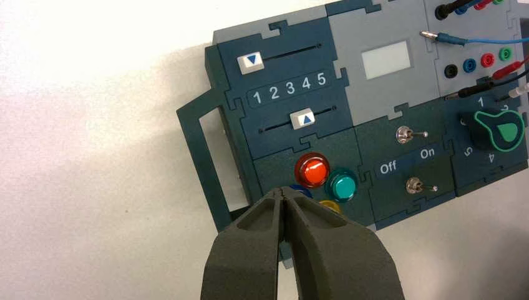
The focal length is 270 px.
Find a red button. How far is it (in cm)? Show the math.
Location: (312, 170)
Edges: (311, 152), (311, 188)
Apparent size = 188 - 152 = 36 px
True size ≈ 3.2 cm
Distance = focal length × true size / apparent size = 270 × 3.2 / 36 = 24.0 cm
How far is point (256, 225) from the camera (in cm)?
9.3
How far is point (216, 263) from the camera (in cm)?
7.1
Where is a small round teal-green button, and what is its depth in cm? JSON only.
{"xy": [342, 185], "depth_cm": 24.3}
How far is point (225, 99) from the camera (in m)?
0.22
